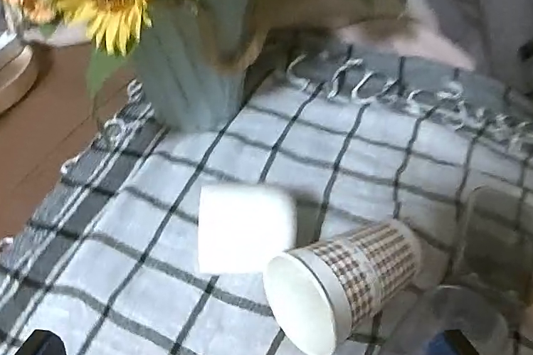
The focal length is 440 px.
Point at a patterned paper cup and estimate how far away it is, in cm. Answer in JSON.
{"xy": [323, 286], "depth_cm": 23.8}
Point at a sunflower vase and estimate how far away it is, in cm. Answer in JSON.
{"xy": [188, 93], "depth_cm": 39.2}
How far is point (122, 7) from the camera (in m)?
0.256
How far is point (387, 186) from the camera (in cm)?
37.4
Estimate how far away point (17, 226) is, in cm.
36.8
